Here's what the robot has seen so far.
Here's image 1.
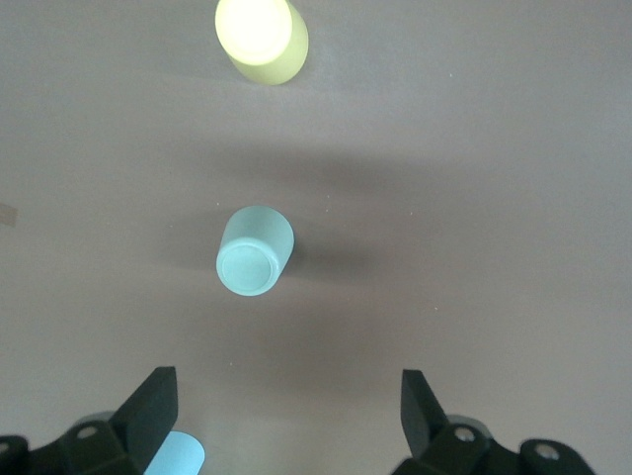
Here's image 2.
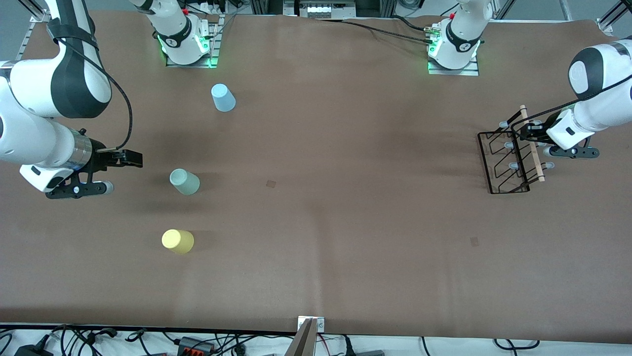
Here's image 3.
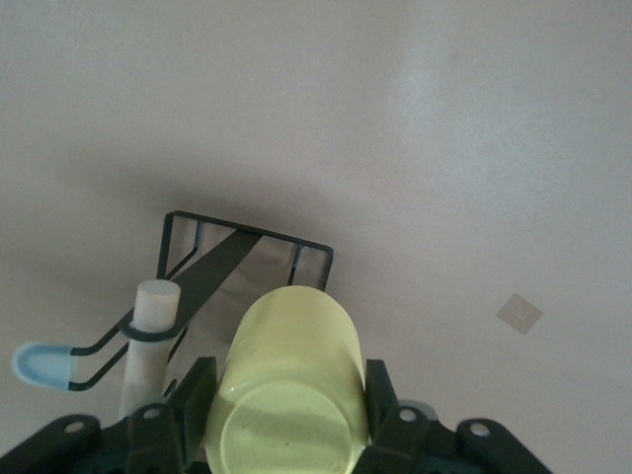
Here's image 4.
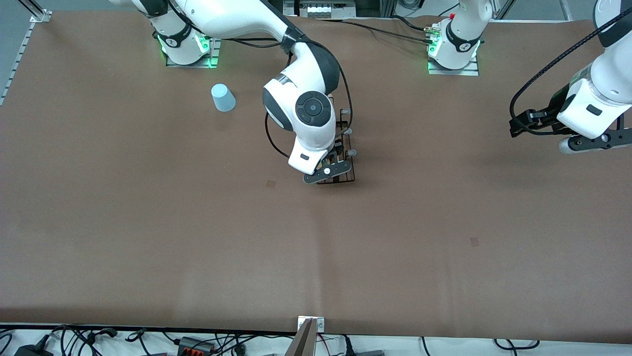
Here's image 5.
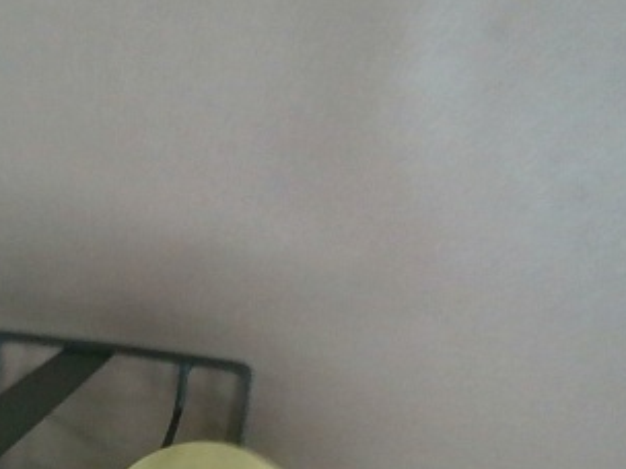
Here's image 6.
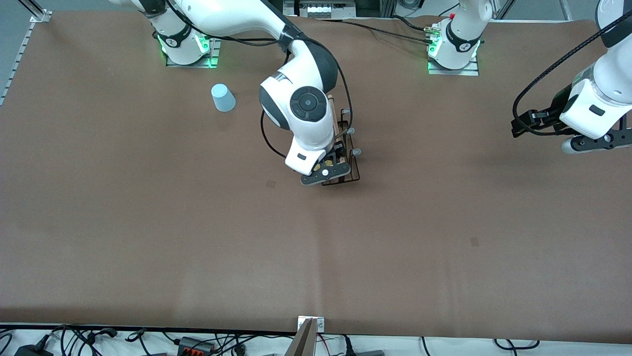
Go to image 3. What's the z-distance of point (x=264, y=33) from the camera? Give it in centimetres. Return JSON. {"estimate_cm": 26.9}
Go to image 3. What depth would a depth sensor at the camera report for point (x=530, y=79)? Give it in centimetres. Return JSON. {"estimate_cm": 26.6}
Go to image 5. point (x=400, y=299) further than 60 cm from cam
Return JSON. {"estimate": false}
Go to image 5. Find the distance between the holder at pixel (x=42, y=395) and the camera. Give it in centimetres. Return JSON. {"estimate_cm": 27.1}
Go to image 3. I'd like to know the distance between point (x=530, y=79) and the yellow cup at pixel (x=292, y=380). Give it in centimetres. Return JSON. {"estimate_cm": 26.4}
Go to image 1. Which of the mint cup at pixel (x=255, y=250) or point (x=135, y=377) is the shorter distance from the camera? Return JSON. {"estimate": "mint cup at pixel (x=255, y=250)"}
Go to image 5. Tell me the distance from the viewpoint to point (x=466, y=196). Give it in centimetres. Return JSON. {"estimate_cm": 31.9}
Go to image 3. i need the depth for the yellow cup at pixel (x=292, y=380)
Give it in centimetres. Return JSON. {"estimate_cm": 12.8}
